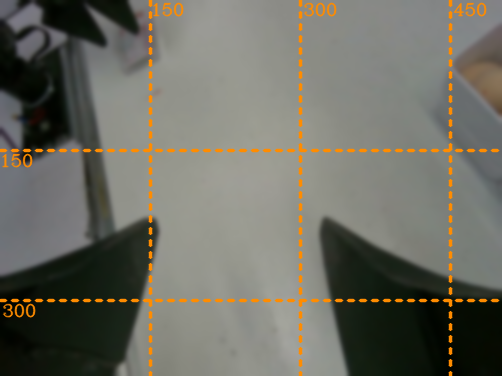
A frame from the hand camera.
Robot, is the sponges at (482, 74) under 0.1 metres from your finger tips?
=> no
